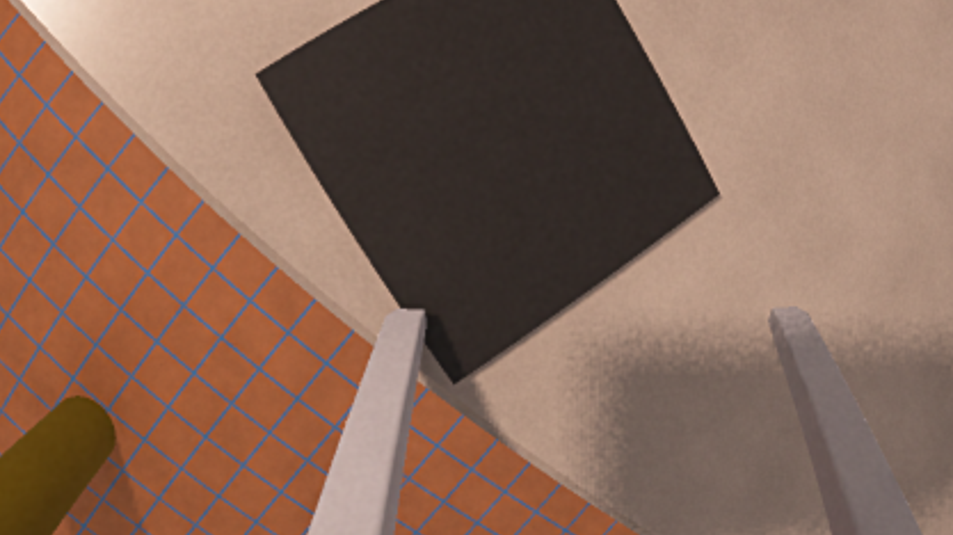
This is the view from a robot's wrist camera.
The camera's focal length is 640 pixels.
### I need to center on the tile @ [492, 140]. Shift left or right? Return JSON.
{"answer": "left"}

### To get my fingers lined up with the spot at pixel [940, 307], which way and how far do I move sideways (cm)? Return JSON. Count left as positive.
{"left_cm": -9.3}

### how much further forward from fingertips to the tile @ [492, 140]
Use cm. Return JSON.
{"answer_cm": 2.0}

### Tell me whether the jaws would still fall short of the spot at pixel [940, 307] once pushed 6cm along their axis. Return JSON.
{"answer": false}

